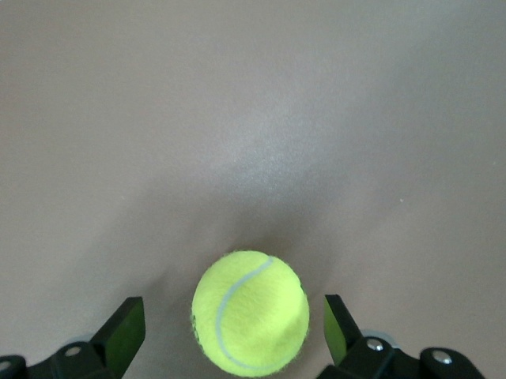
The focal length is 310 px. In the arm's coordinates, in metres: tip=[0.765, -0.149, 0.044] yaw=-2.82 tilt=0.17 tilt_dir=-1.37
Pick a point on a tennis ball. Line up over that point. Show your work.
Tennis ball: at (249, 310)
Where the gripper would land: (234, 301)
Gap right in the image ≈ 0.008 m
Gap up in the image ≈ -0.004 m
Image right, in the arm's axes = (cos(yaw), sin(yaw)) = (cos(-2.82), sin(-2.82)) = (-0.949, -0.316)
Image up, in the arm's axes = (-sin(yaw), cos(yaw)) = (0.316, -0.949)
Move = gap right × image right + gap up × image up = 0.008 × (-0.949, -0.316) + (-0.004) × (0.316, -0.949) = (-0.009, 0.001) m
Goal = tip + move = (0.765, -0.149) + (-0.009, 0.001) = (0.756, -0.148) m
Length of the move = √((-0.009)² + 0.001²) = 0.009 m
Lined up to begin with (within 0.02 m)? 0.009 < 0.02, so yes
